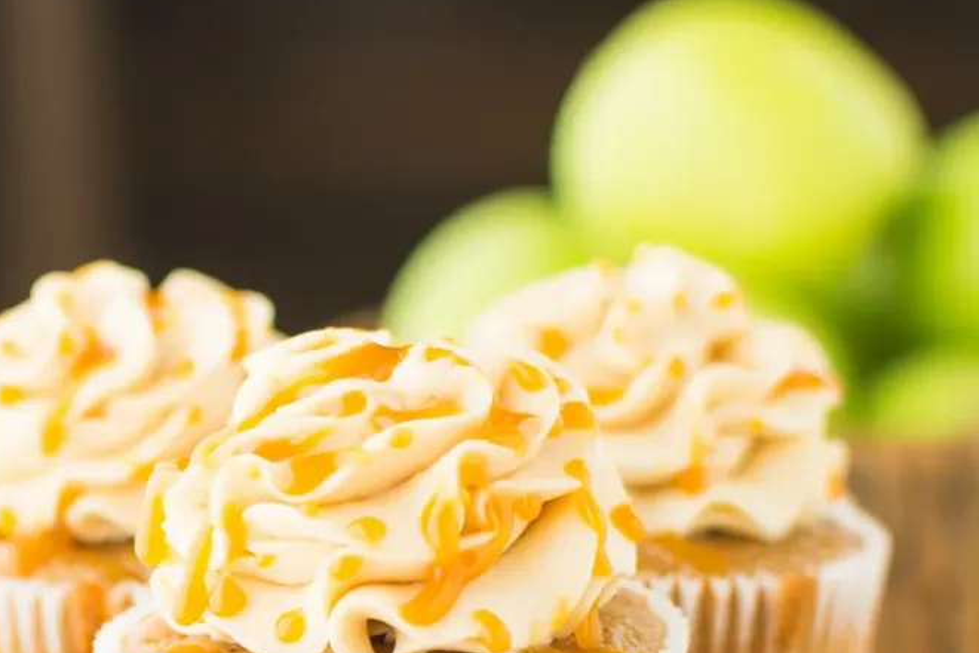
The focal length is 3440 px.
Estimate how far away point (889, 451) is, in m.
0.58
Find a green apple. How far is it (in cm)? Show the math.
Location: (736, 134)
Edge pixels: (558, 123), (921, 149)
Span in pixels = sqrt((921 - 558)**2 + (149 - 123)**2) = 364 px
Real span ~ 6.8 cm
Depth = focal length * real span / span in pixels = 3440 * 6.8 / 364 = 64.3 cm
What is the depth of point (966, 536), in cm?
59.3
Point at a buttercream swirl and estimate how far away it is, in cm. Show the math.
Location: (392, 506)
Edge pixels: (143, 524), (623, 493)
Span in pixels = sqrt((623 - 143)**2 + (524 - 493)**2) = 481 px
Real span ~ 6.1 cm
Depth = focal length * real span / span in pixels = 3440 * 6.1 / 481 = 43.6 cm
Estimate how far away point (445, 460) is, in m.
0.43
